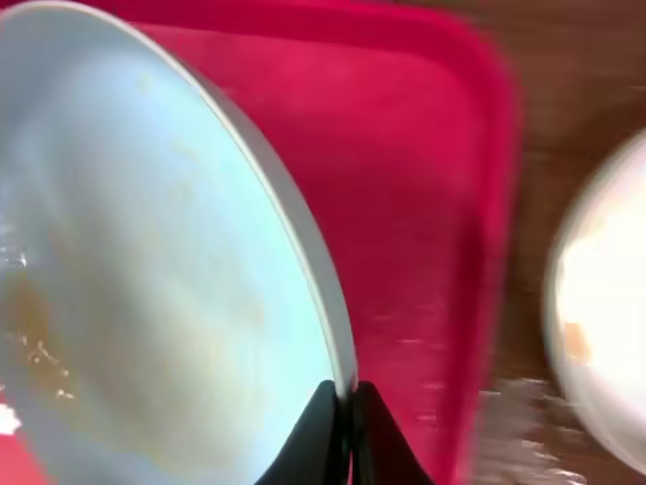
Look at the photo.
**the depth at pixel (629, 408) in centimetres? A rough figure will do. Write numbers in words.**
Twenty-one centimetres

**Need depth of pixel (526, 330) from the camera. Give it in centimetres. A rough figure will do. Write numbers in words.**
Twenty-one centimetres

**Find the distance between pixel (451, 310) and the camera. Give it in centimetres. A rough figure will do. Write numbers in words.**
Twenty-one centimetres

**Give the depth of pixel (224, 43) relative to the camera. Give it in centimetres. A rough figure will do. Write numbers in words.**
Twenty-one centimetres

**Determine whether pixel (333, 196) is located at a distance greater than 42 centimetres from the camera.**
No

**What's the range from the camera to pixel (470, 446) in centimetres? A rough figure will do. Write numbers in words.**
Twenty-two centimetres

